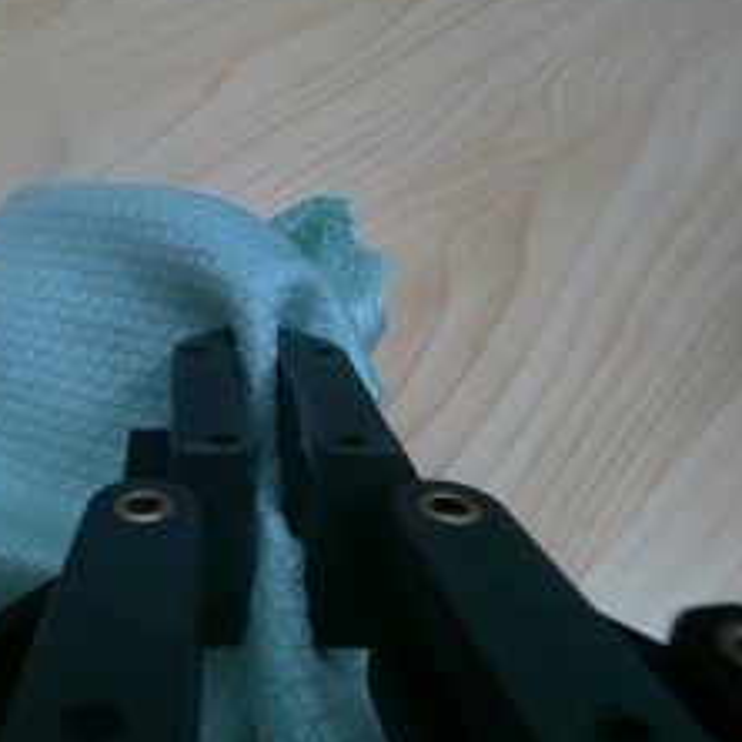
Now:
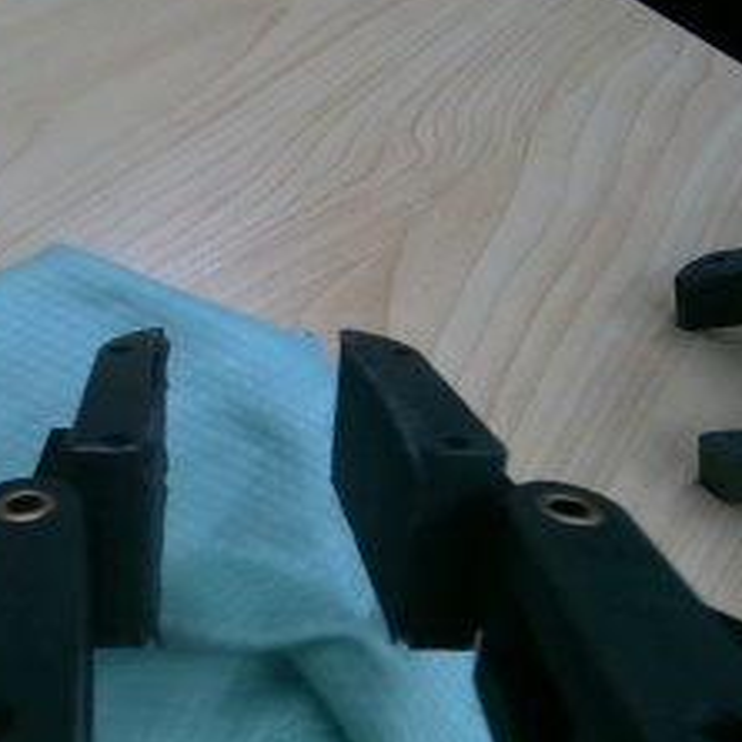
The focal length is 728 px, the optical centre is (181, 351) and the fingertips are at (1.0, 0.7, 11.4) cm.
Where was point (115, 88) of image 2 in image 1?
[281, 50]
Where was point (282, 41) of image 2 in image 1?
[424, 15]
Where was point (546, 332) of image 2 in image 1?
[670, 270]
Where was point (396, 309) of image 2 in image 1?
[531, 242]
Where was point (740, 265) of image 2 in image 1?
out of view
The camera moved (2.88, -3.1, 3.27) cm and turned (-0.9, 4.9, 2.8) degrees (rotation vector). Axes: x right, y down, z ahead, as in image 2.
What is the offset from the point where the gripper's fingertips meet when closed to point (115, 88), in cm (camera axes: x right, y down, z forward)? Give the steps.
In image 1: (281, 50)
Lens distortion: small
With the camera's turn undone = (281, 50) rotated by (0.9, -4.9, -2.8) degrees = (204, 36)
Disparity in x = 204 - 115 = 89 px
Pixels from centre = 204 - 181 = 23 px
Depth = (focal length * move right - pixels from centre * move ahead) / disparity = (728 * 2.88 - 23 * 3.27) / 89 = (2096.64 - 75.21) / 89 = 2021.43 / 89 = 22.7 cm
Right of the camera = (x - centre x) * depth / focal length = (115 - 181) * 22.7 / 728 = -2.1 cm
Down from the camera = (y - centre y) * depth / focal length = (88 - 351) * 22.7 / 728 = -8.2 cm
Offset = (right, down, depth) - fingertips = (-2.1, -8.2, 22.7) - (1.0, 0.7, 11.4) = (-3.1, -8.9, 11.3) cm
Is that point where the fingertips would close? no
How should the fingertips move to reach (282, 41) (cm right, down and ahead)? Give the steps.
In image 1: (424, 15)
Lens distortion: small
With the camera's turn undone = (424, 15) rotated by (0.9, -4.9, -2.8) degrees = (342, -1)
Disparity in x = 342 - 282 = 60 px
Pixels from centre = 342 - 181 = 161 px
Depth = (focal length * move right - pixels from centre * move ahead) / disparity = (728 * 2.88 - 161 * 3.27) / 60 = (2096.64 - 526.47) / 60 = 1570.17 / 60 = 26.2 cm
Right of the camera = (x - centre x) * depth / focal length = (282 - 181) * 26.2 / 728 = 3.6 cm
Down from the camera = (y - centre y) * depth / focal length = (41 - 351) * 26.2 / 728 = -11.2 cm
Offset = (right, down, depth) - fingertips = (3.6, -11.2, 26.2) - (1.0, 0.7, 11.4) = (2.6, -11.9, 14.8) cm
Is that point where the fingertips would close? no
